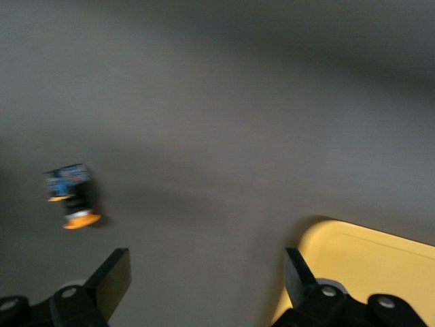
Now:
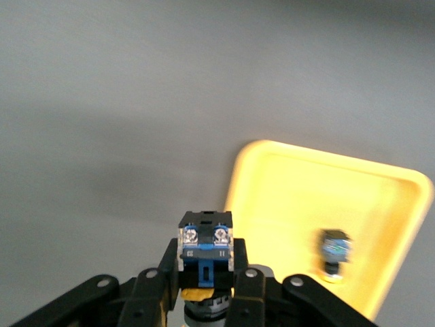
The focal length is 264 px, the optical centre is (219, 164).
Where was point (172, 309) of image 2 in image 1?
on the gripper
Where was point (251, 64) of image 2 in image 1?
[322, 138]
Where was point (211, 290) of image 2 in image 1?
moved
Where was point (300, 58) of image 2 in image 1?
[374, 136]
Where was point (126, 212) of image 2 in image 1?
[170, 279]
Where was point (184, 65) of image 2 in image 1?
[252, 134]
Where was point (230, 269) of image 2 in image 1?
moved
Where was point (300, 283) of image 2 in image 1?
on the gripper
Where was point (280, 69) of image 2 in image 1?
[351, 145]
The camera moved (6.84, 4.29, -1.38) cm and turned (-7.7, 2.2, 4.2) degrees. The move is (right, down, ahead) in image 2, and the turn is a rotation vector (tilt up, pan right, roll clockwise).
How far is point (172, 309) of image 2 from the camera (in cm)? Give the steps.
In image 1: it moves with the camera, so can't triangulate
Estimated depth ≈ 12.8 cm
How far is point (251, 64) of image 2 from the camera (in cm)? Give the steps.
In image 1: (322, 138)
Lens distortion: small
Without the rotation = (322, 138) rotated by (7.7, -2.2, -4.2) degrees = (309, 95)
Shift in x = 309 − 251 = 58 px
Pixels from centre = 309 − 219 = 90 px
Depth = (focal length × move right − pixels from centre × move ahead) / shift = (264 × 6.84 − 90 × (-1.38)) / 58 = (1805.76 − (-124.2)) / 58 = 1929.96 / 58 = 33.3 cm
